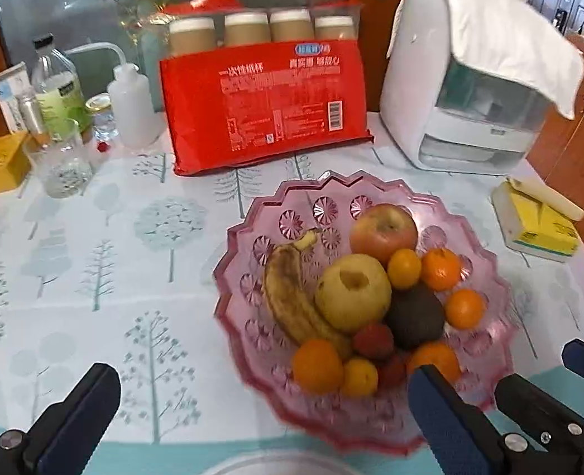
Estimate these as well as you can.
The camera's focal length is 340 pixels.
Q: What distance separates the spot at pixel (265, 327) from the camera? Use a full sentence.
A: The spot at pixel (265, 327) sits 27.5 cm from the camera.
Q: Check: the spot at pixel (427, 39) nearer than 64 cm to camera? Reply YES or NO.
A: YES
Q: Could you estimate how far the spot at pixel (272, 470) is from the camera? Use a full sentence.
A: Along the camera's viewing axis, the spot at pixel (272, 470) is 23.1 cm out.
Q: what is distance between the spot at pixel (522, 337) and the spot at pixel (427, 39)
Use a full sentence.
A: The real-world distance between the spot at pixel (522, 337) and the spot at pixel (427, 39) is approximately 38.0 cm.
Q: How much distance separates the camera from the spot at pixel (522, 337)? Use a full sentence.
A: The spot at pixel (522, 337) has a depth from the camera of 33.3 cm.
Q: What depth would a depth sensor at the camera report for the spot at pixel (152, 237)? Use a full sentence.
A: Along the camera's viewing axis, the spot at pixel (152, 237) is 36.6 cm out.
